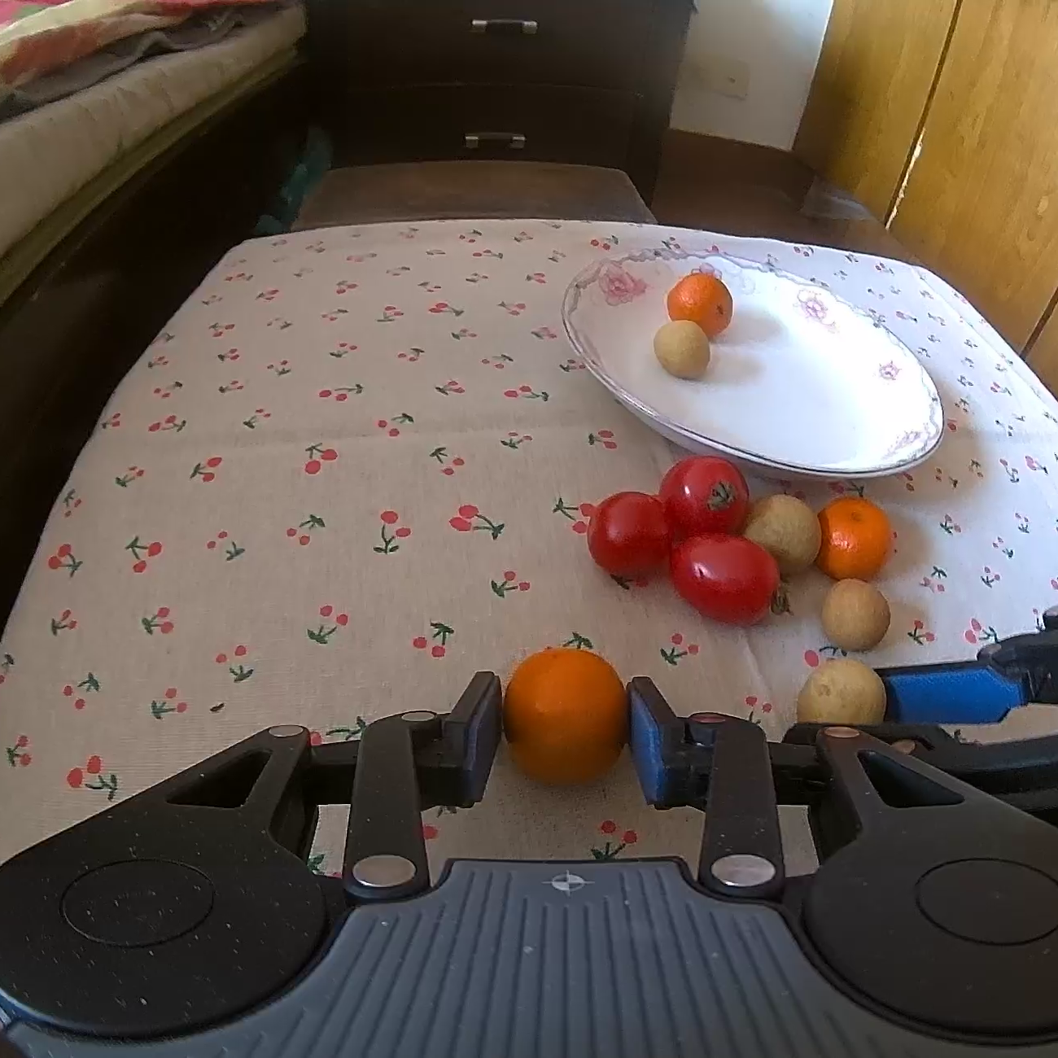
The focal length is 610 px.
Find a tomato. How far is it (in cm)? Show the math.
Location: (630, 541)
Opposite edges: (628, 491), (628, 575)
Span in the image = 575 - 491 = 84 px
Real span ≈ 2.7 cm
Depth = focal length · real span / span in the image = 610 · 2.7 / 84 = 19.6 cm
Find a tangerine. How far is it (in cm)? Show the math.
Location: (566, 703)
Opposite edges: (565, 648), (565, 784)
Span in the image = 784 - 648 = 136 px
Real span ≈ 3.3 cm
Depth = focal length · real span / span in the image = 610 · 3.3 / 136 = 14.8 cm
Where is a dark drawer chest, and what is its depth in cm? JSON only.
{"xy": [413, 79], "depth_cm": 68.2}
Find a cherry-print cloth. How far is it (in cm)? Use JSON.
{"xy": [326, 504], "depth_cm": 20.8}
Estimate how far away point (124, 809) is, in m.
0.061
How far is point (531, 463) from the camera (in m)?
0.234
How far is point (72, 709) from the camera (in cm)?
14.1
